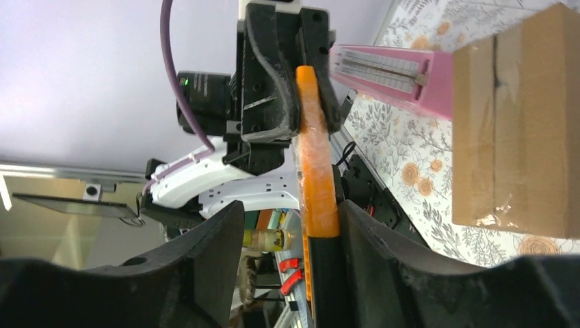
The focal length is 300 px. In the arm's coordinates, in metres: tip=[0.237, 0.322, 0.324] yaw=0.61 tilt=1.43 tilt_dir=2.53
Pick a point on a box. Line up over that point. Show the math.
Box: at (516, 68)
Spot straight below the gripper: (538, 220)
Gap right in the image ≈ 0.014 m (measured in the arm's xy plane; from this camera angle, the point appears left of the landing spot)
Gap up in the image ≈ 0.125 m
Image right, in the arm's axes = (cos(yaw), sin(yaw)) = (cos(0.61), sin(0.61)) = (0.820, 0.573)
Image up, in the arm's axes = (-sin(yaw), cos(yaw)) = (-0.573, 0.820)
Move = gap right × image right + gap up × image up = 0.014 × (0.820, 0.573) + 0.125 × (-0.573, 0.820) = (-0.060, 0.111) m
Target = tip + move = (0.237, 0.322) + (-0.060, 0.111) = (0.177, 0.433) m
Length of the move = √((-0.060)² + 0.111²) = 0.126 m
Already lined up (within 0.02 m)? 0.126 ≥ 0.02, so no
